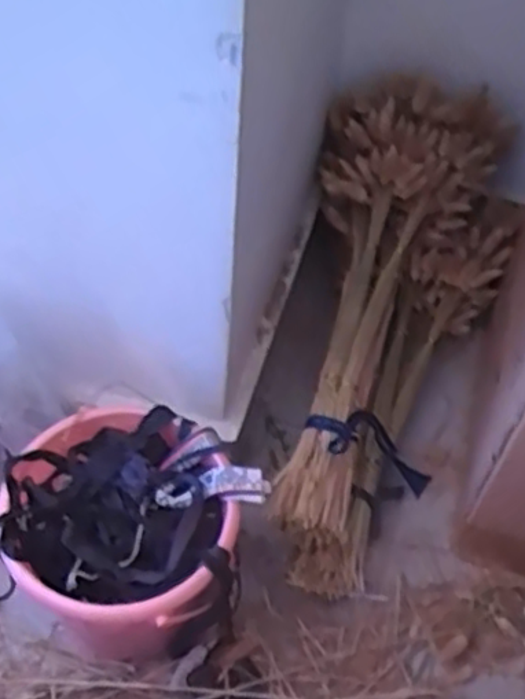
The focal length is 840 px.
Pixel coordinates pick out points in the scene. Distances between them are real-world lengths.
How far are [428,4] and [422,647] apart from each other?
85.5cm

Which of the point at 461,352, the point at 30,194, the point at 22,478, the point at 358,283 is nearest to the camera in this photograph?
the point at 22,478

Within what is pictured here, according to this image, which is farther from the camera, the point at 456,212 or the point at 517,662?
the point at 456,212

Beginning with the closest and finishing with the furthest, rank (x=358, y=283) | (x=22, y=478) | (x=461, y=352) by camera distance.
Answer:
(x=22, y=478), (x=358, y=283), (x=461, y=352)

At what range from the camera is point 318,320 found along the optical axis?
1229mm

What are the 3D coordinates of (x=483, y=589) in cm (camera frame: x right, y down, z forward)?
(25.6, 28.0, 95.3)

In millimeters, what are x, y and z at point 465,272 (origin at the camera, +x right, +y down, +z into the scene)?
(277, -105, 1141)

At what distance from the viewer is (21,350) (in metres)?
0.854

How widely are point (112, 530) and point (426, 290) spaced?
1.909ft

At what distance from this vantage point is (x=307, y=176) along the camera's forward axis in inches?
43.20

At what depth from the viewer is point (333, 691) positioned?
859 mm

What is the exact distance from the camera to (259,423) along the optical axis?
1.071m

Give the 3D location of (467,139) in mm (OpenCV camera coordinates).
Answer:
(263, -268, 1076)

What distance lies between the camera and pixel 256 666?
85.8 cm

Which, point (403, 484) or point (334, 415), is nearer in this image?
point (334, 415)

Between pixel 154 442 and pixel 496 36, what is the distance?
0.841 meters

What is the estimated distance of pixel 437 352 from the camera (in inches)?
44.53

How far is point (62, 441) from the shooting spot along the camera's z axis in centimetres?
82.4

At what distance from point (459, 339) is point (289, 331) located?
24.2 cm

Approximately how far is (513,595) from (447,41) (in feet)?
2.602

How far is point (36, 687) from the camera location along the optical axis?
846mm

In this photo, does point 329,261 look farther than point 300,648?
Yes

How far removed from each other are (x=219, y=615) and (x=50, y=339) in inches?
13.60
